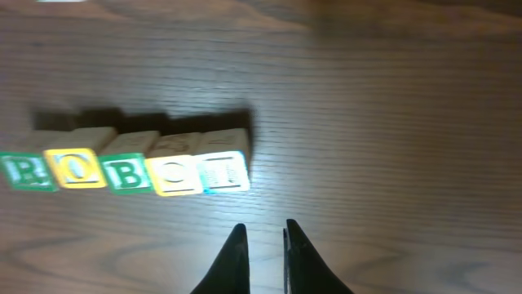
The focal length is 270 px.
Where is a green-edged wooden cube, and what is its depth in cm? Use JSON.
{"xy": [122, 158], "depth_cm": 15.7}
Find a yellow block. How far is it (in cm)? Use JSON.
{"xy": [73, 162], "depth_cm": 16.0}
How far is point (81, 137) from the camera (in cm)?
16.7
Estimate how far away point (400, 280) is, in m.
0.252
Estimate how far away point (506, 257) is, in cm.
23.2
